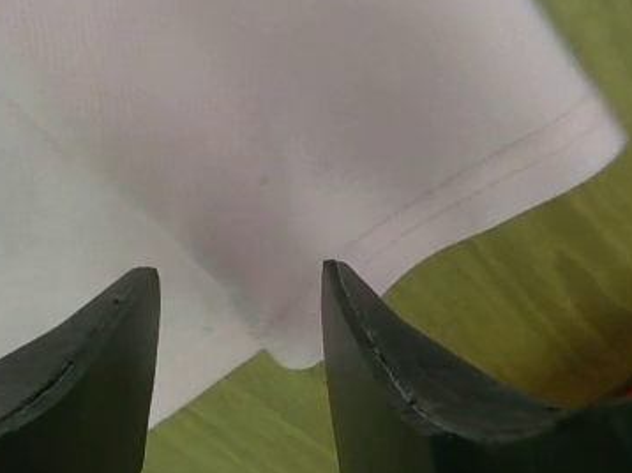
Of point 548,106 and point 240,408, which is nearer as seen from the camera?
point 548,106

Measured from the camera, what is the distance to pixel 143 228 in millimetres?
182

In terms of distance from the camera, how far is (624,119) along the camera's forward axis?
0.186m

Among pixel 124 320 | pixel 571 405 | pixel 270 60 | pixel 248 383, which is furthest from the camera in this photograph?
pixel 571 405

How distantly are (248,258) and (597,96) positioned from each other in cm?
9.8

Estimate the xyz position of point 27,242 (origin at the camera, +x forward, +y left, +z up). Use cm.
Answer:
(17.9, 7.6, -0.2)

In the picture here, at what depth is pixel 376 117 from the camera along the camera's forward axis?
17.5 cm

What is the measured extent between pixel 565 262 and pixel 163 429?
0.130 meters

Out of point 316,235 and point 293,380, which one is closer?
point 316,235

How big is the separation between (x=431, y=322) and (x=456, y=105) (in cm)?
6.8

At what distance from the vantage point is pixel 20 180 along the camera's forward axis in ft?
0.557

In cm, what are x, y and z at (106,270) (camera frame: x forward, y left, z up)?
(18.6, 5.7, -0.9)

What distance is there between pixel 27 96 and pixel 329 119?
73 millimetres

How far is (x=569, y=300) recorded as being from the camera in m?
0.213

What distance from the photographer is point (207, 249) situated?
0.615 ft

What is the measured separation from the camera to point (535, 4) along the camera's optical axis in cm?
16.7

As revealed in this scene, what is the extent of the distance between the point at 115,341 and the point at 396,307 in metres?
0.116

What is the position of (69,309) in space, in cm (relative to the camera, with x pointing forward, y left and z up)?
(19.1, 6.8, -2.0)

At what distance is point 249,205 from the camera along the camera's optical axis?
0.599 feet

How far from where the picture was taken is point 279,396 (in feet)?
0.712

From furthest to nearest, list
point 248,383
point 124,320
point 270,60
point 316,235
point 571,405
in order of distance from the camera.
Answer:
point 571,405, point 248,383, point 316,235, point 270,60, point 124,320

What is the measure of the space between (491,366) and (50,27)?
0.159 meters
